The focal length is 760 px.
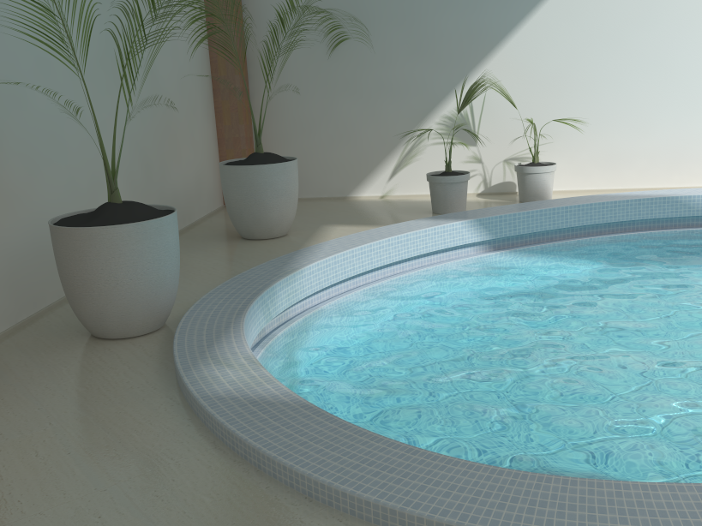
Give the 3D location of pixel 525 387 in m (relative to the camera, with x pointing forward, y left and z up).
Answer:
(3.83, -0.88, -0.63)

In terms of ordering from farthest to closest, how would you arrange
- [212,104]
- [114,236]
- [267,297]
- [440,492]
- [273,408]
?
[212,104]
[267,297]
[114,236]
[273,408]
[440,492]

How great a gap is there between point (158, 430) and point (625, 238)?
16.7 ft

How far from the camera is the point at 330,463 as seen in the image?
2.54m

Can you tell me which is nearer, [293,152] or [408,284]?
[408,284]

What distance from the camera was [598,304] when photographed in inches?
199

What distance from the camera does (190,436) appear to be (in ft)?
9.75

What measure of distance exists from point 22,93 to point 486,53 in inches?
185

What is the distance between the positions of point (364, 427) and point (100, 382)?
1.23 meters

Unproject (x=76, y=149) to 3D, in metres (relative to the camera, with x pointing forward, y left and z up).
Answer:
(5.14, 1.83, 0.76)

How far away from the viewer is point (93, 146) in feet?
17.6

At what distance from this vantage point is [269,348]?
461cm

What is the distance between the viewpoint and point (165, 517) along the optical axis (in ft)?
7.99

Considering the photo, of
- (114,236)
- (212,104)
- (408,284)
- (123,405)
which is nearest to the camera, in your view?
(123,405)

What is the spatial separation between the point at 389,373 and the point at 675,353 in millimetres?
1587

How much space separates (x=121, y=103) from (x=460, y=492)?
4475 millimetres

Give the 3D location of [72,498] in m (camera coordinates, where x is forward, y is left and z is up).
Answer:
(2.59, 0.93, -0.78)

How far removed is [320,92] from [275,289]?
3.81 metres

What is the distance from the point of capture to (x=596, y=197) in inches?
279

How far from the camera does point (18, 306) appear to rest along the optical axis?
4465 millimetres

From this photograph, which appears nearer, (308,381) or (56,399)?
(56,399)

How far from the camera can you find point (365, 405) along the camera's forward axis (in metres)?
3.75

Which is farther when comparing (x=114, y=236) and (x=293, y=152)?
(x=293, y=152)
